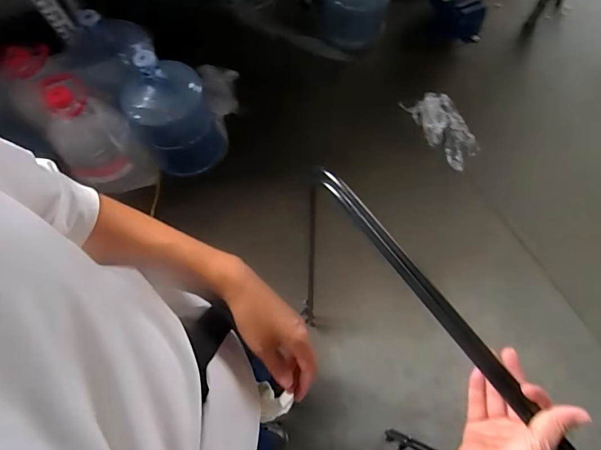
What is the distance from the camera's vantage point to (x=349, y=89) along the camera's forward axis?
1.651 metres

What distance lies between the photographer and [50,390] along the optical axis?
0.155 metres

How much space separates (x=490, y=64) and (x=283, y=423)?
1.778 meters

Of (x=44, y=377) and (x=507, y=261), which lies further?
(x=507, y=261)

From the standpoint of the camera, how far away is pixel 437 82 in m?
1.904

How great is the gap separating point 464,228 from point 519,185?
469 mm

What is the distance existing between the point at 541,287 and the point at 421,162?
619 millimetres

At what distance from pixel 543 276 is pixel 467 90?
0.956m

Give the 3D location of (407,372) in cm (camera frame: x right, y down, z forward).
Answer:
(33.0, 45.6, 121.0)

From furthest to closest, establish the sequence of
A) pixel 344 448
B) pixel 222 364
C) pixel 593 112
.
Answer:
pixel 593 112, pixel 344 448, pixel 222 364

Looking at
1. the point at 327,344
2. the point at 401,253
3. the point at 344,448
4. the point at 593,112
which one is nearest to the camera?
the point at 401,253

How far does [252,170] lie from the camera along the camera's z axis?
1674 millimetres

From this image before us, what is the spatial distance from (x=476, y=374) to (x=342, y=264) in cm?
105.9

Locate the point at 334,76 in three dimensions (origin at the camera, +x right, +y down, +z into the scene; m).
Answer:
(0.145, -0.633, 1.669)

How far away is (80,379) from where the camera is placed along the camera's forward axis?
169mm

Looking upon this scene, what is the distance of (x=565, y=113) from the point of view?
177.3 cm

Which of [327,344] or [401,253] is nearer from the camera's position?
[401,253]

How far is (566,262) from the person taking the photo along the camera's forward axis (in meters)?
1.555

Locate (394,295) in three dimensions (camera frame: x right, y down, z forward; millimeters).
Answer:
(312, 235, 1303)

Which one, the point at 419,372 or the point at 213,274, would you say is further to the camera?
the point at 419,372

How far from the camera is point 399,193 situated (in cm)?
159.8

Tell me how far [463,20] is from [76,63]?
1.465 meters

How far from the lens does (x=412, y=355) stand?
4.018ft
